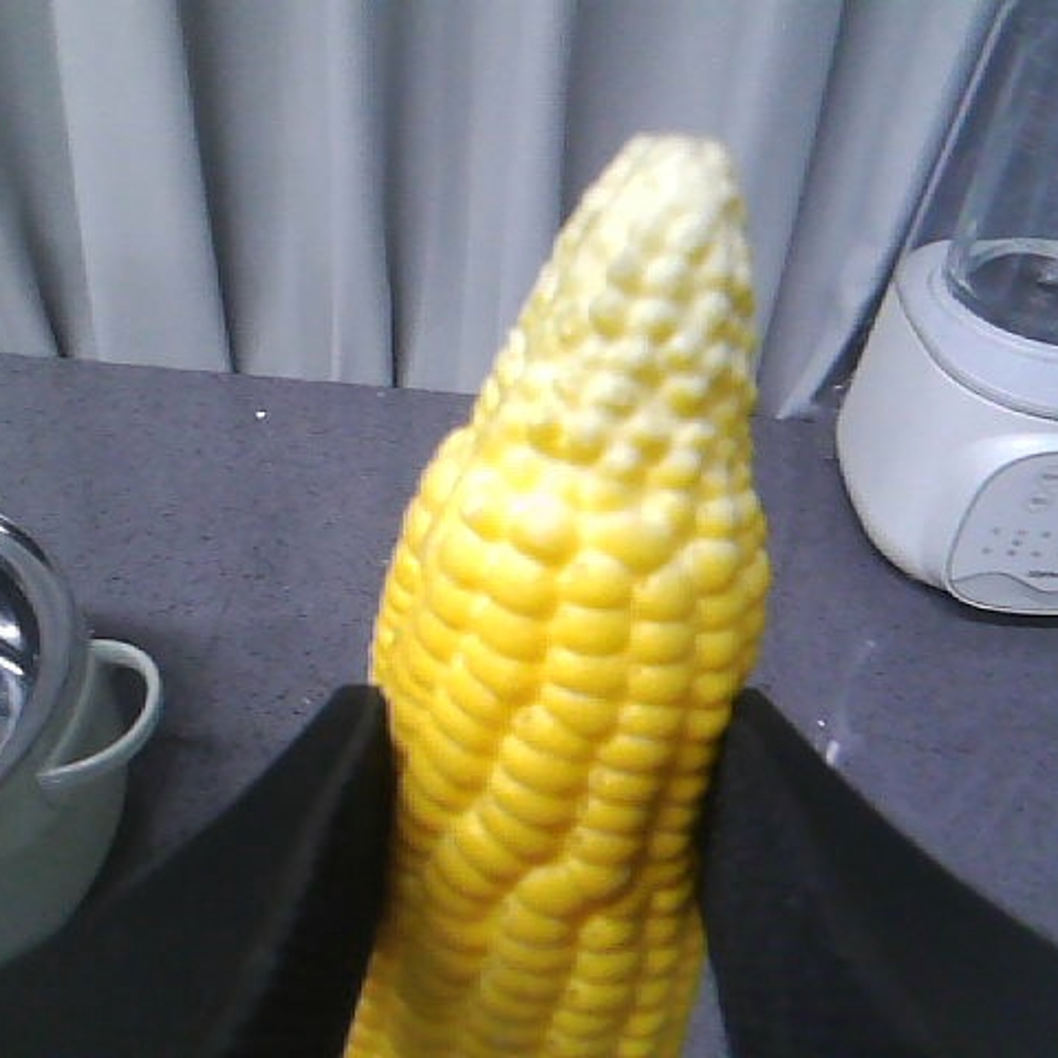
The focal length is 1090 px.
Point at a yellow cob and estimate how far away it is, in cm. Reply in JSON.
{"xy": [569, 622], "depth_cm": 9.9}
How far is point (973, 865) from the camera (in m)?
0.546
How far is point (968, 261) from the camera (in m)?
0.666
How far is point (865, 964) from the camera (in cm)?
6.9
